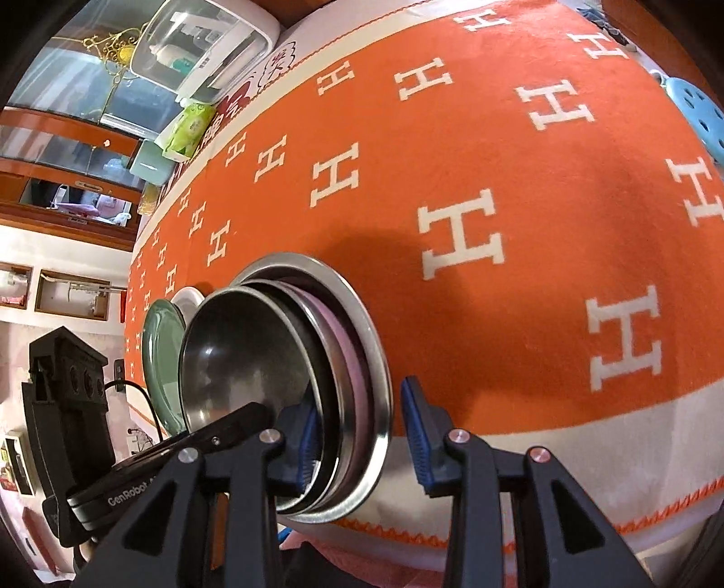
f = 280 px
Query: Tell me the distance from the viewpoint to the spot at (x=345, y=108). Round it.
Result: approx. 8 inches
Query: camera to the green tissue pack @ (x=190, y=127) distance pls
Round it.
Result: approx. 16 inches
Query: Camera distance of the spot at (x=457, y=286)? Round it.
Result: approx. 5 inches
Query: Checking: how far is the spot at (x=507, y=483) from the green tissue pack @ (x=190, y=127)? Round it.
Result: approx. 27 inches
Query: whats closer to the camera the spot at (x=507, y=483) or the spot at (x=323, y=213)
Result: the spot at (x=507, y=483)
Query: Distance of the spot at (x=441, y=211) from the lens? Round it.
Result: approx. 6 inches
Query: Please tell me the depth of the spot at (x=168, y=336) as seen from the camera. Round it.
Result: approx. 12 inches
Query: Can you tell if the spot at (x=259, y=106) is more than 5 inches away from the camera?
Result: yes
